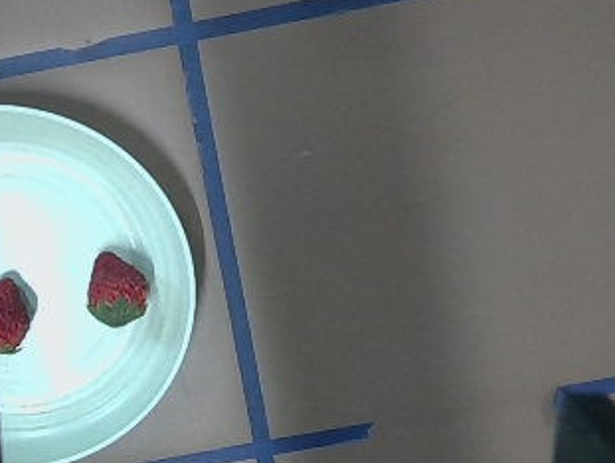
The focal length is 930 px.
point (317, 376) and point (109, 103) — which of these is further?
point (317, 376)

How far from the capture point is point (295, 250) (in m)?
0.498

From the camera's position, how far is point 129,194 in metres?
0.466

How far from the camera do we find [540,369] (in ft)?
1.745

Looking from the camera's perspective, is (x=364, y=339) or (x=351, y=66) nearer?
(x=351, y=66)

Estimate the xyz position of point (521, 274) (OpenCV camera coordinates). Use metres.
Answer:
(0.114, 0.023, 0.515)

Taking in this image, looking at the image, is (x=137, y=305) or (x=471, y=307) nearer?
(x=137, y=305)

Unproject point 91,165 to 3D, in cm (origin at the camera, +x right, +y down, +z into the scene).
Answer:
(-10.9, -3.4, 46.1)

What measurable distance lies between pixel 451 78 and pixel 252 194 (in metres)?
0.119

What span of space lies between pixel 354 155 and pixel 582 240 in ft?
0.433

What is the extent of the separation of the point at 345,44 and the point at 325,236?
101 mm

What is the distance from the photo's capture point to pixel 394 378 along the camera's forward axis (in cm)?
52.4

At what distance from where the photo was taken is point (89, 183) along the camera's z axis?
46.7 centimetres

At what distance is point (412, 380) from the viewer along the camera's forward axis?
1.724 feet

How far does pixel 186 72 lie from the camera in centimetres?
46.5

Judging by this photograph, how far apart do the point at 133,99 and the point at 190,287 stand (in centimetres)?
10.1

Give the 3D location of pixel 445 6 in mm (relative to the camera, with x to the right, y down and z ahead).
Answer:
(69, -113, 472)

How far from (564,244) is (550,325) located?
4.6 cm

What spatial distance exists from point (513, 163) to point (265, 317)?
0.154m

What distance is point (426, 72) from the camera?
1.572 ft

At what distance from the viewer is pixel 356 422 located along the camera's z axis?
52.9 centimetres
